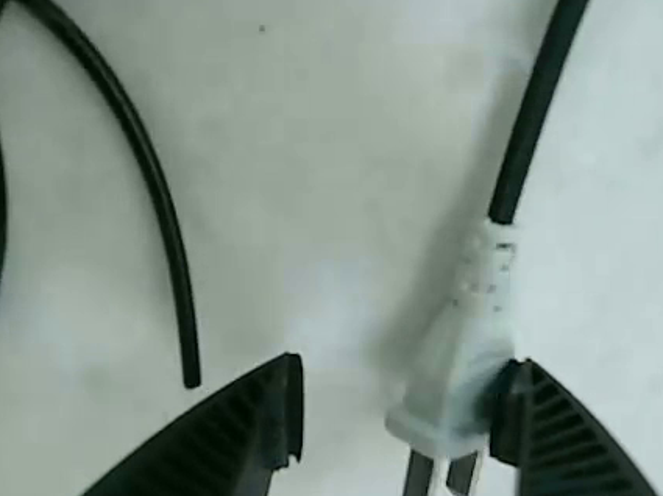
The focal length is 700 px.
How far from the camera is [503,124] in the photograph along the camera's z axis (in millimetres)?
110

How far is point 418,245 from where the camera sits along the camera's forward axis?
0.384ft

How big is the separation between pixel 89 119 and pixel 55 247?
2.3 centimetres

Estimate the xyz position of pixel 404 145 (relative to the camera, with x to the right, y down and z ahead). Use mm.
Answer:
(12, -16, 111)

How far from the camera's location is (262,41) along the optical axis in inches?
4.20

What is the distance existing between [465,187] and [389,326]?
28mm

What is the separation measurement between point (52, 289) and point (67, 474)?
4.0 centimetres

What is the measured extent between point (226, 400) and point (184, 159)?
0.039 m

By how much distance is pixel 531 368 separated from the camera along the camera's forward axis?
11.8cm

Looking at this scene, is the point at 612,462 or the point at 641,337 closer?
the point at 612,462

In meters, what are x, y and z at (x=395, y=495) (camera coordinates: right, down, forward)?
(0.013, 0.048, 0.135)

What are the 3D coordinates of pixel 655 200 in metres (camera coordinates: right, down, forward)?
(0.052, -0.008, 0.113)

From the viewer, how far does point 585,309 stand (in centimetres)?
12.0

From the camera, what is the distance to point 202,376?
0.123 metres

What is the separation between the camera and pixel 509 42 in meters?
0.106

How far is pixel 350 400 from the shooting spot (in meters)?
0.128

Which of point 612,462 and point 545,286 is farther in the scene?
point 545,286

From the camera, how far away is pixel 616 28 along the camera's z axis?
0.343ft

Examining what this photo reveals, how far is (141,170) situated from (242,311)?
29mm

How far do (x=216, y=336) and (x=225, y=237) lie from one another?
1.9 centimetres

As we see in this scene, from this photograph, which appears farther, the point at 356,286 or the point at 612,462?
the point at 356,286
